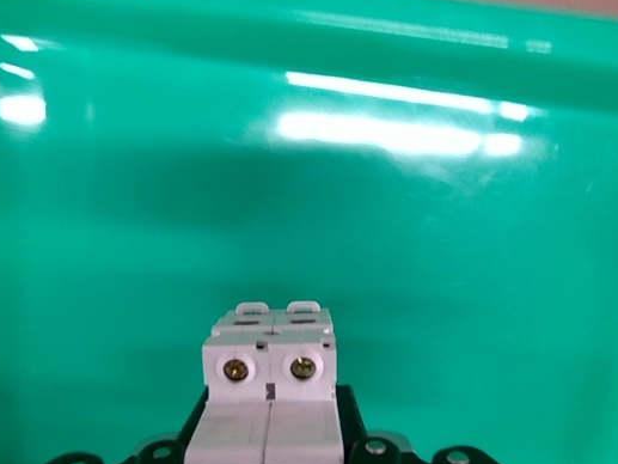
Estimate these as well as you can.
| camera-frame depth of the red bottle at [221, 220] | Not in this picture |
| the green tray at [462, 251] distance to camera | 18.7 cm |
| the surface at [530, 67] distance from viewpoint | 15.5 cm |
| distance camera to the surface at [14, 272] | 19.6 cm |
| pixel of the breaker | [268, 431] |
